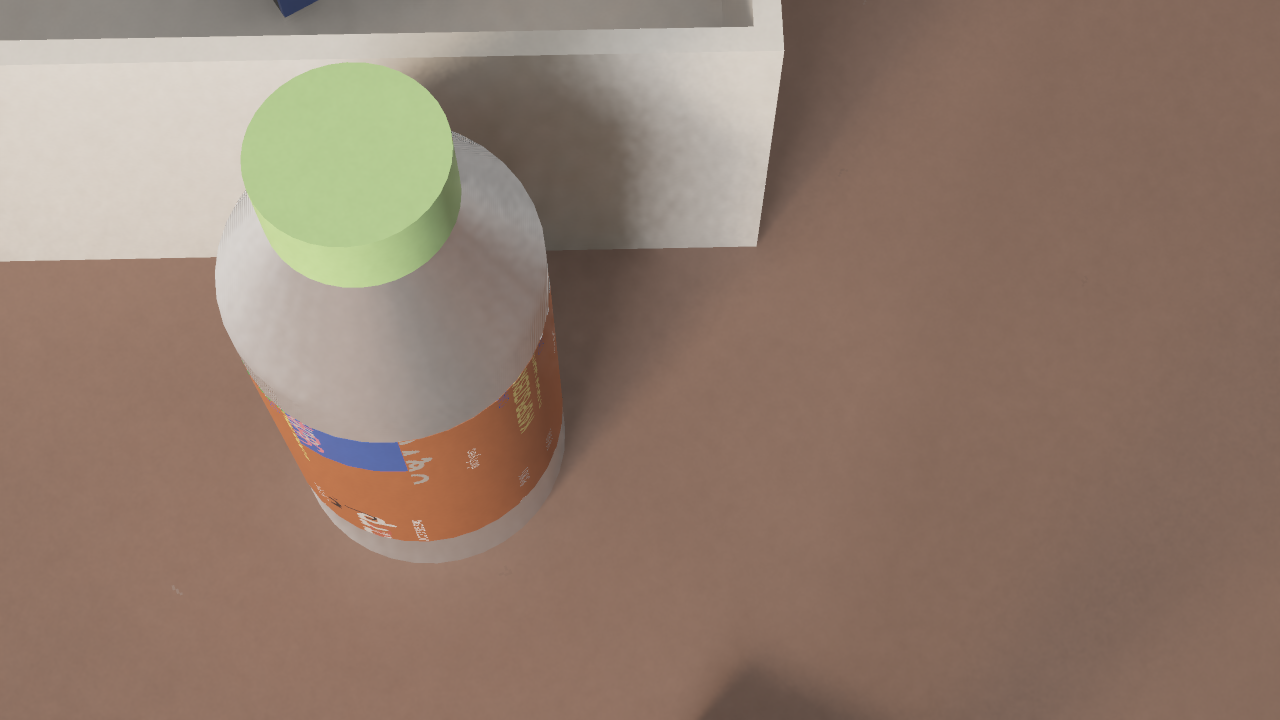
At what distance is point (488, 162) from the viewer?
10.88 inches

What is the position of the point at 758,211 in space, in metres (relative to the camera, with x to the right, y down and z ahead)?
(0.024, -0.030, 0.353)

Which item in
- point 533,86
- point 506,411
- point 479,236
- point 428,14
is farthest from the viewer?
point 428,14

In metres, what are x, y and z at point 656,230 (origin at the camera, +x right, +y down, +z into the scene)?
(0.003, -0.027, 0.359)

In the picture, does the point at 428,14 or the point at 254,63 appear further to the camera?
the point at 428,14

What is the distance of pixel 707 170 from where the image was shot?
1.103ft

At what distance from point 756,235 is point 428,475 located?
0.103 m

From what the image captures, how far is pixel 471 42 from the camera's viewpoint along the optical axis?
29.9 centimetres

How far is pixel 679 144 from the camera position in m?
0.327

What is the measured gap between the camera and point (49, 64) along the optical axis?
0.973ft

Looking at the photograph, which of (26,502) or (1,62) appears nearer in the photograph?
(1,62)

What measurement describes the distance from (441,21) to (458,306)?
5.65 inches

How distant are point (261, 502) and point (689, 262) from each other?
3.99 inches

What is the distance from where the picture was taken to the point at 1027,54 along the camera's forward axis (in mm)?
386

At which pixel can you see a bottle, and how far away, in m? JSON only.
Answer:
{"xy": [394, 314], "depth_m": 0.255}

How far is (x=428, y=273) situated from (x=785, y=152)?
0.462 feet

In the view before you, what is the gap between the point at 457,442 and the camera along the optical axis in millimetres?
284

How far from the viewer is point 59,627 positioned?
0.335m
